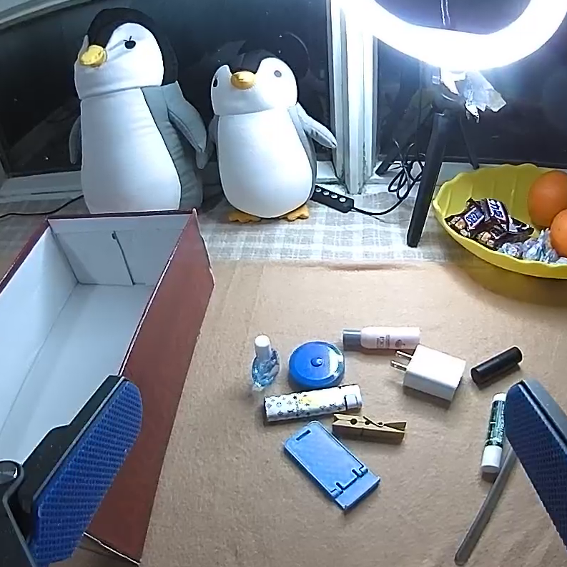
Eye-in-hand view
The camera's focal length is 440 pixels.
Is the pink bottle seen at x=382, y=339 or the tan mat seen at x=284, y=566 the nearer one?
the tan mat
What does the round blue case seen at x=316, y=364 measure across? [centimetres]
around 4.9 cm
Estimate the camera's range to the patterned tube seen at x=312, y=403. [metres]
around 0.353 m
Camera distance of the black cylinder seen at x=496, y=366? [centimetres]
around 36.6 cm
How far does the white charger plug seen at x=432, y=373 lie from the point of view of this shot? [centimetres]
around 35.5 cm
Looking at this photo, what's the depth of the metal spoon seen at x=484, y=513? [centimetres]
around 27.5 cm
